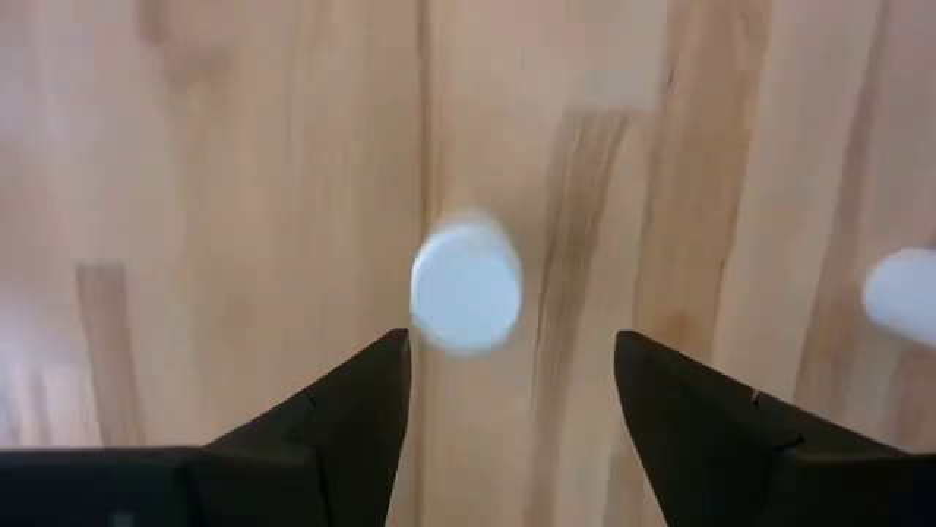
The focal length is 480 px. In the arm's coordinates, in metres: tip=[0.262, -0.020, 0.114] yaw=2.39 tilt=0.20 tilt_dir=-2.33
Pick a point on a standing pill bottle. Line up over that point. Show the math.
Standing pill bottle: at (465, 286)
Spot straight below the gripper: (496, 279)
Offset right in the image ≈ -0.012 m
Offset up in the image ≈ -0.003 m
Image right, in the arm's axes = (cos(yaw), sin(yaw)) = (cos(2.39), sin(2.39)) = (-0.731, 0.683)
Image up, in the arm's axes = (-sin(yaw), cos(yaw)) = (-0.683, -0.731)
Move = offset right × image right + offset up × image up = -0.012 × (-0.731, 0.683) + (-0.003) × (-0.683, -0.731) = (0.011, -0.006) m
Target = tip + move = (0.262, -0.020) + (0.011, -0.006) = (0.273, -0.026) m
Length of the move = √(0.011² + (-0.006)²) = 0.013 m
Already lined up (within 0.02 m)? 0.013 < 0.02, so yes
